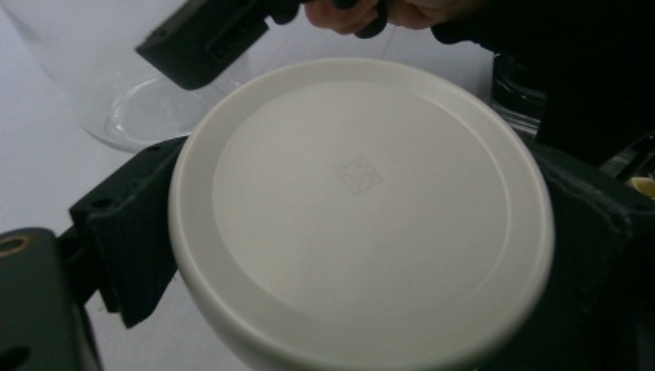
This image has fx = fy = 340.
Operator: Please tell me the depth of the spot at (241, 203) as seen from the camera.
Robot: Approximately 2.9 inches
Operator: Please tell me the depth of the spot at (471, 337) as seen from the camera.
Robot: Approximately 2.2 inches
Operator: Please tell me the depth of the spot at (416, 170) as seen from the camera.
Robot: Approximately 3.1 inches
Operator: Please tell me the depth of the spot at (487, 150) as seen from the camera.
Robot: Approximately 3.2 inches
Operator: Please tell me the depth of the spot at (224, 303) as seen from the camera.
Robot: Approximately 2.4 inches
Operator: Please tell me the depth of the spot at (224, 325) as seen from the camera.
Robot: Approximately 2.4 inches
